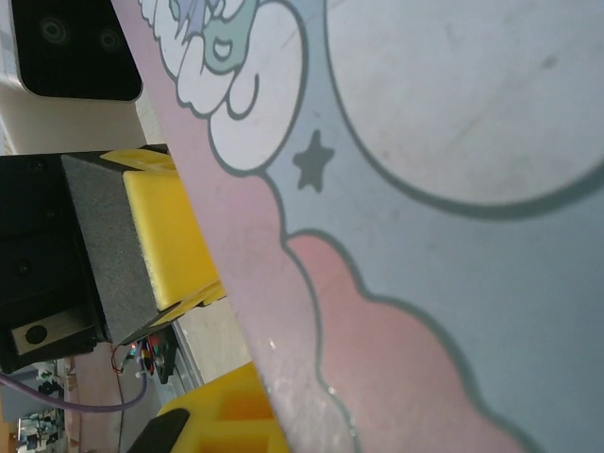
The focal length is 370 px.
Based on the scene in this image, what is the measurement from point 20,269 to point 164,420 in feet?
0.28

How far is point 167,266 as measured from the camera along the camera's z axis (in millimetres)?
89

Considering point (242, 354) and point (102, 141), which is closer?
point (102, 141)

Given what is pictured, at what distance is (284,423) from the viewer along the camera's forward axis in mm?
54

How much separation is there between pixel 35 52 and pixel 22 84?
0.01 meters

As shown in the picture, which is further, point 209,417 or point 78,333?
point 78,333

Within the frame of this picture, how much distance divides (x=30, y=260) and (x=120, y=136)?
0.06m

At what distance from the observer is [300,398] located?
0.05m

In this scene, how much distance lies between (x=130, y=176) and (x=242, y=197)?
0.04 m

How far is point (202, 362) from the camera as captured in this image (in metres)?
0.34

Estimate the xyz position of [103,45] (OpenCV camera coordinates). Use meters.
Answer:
(-0.069, -0.065, 0.130)

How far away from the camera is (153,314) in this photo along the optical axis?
0.310 feet

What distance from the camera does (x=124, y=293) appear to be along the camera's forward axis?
10.2 cm

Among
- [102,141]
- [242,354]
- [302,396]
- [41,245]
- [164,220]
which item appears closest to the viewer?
[302,396]

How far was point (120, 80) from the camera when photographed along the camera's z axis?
138 mm

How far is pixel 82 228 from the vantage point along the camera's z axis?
109 millimetres

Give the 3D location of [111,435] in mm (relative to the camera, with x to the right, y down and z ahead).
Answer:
(-361, 404, 714)

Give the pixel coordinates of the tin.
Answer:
(425, 236)
